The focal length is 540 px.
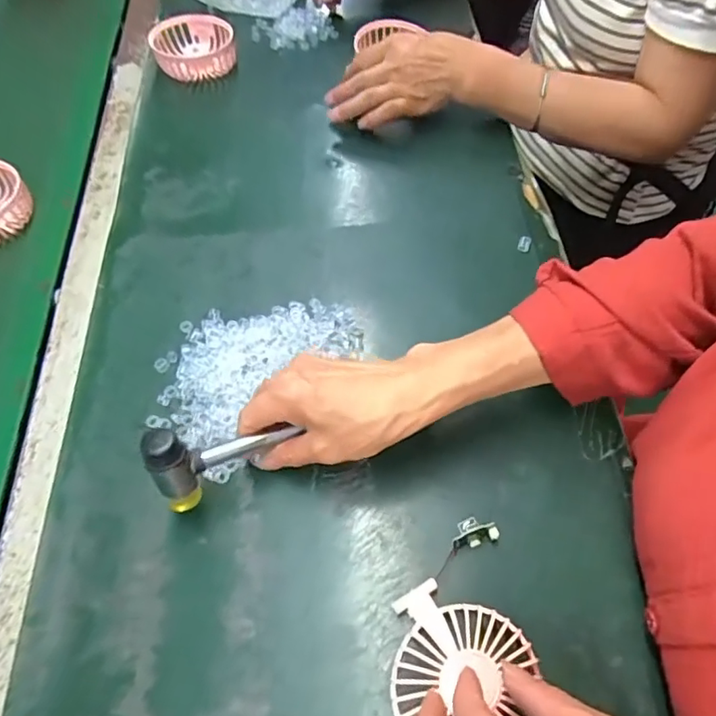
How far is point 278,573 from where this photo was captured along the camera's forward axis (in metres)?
0.35

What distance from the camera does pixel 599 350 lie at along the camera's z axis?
0.33 metres

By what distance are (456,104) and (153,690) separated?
0.57 meters

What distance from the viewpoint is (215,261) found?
50.1 centimetres

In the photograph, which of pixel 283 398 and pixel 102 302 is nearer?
pixel 283 398

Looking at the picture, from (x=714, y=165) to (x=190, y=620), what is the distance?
2.534 feet

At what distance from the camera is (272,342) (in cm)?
44.2

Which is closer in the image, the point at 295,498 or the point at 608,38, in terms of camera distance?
the point at 295,498

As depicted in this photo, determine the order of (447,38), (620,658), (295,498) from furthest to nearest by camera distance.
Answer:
(447,38) > (295,498) > (620,658)

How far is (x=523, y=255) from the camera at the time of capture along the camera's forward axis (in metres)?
0.48

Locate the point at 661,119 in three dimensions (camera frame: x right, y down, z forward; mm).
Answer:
(305, -236, 518)

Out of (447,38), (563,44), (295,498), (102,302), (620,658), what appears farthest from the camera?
(563,44)

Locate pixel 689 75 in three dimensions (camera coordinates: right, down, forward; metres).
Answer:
(0.310, -0.261, 0.483)

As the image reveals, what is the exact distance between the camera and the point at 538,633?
0.32 m

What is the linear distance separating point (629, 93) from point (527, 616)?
49.7 centimetres

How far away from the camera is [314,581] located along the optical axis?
349 millimetres

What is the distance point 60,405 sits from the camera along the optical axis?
44.2 centimetres

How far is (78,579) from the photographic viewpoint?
36.2cm

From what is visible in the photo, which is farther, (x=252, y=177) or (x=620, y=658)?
(x=252, y=177)

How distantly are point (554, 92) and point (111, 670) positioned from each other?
1.971 feet

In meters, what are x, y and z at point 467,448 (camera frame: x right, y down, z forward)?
(0.083, 0.068, 0.388)

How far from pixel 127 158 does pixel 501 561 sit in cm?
52.1

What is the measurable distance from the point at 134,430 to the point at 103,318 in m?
0.11
